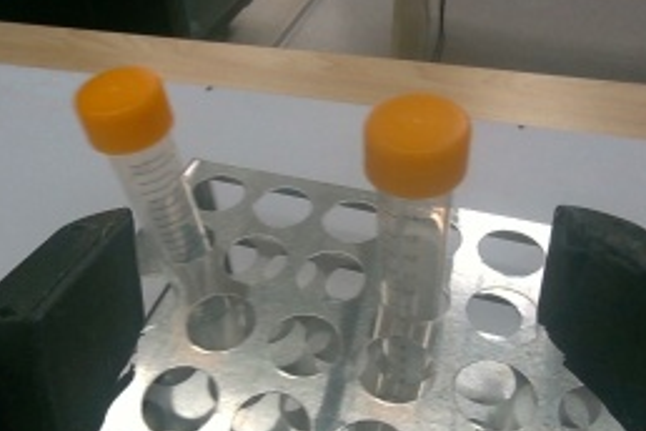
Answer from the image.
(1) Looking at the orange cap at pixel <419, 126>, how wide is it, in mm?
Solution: Roughly 19 millimeters.
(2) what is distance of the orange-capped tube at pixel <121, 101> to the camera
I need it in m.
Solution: Roughly 0.122 meters.
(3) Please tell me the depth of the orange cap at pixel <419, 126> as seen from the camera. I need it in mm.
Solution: Roughly 105 millimeters.
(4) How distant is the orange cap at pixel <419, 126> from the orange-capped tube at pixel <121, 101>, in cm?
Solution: Roughly 6.6 centimeters.
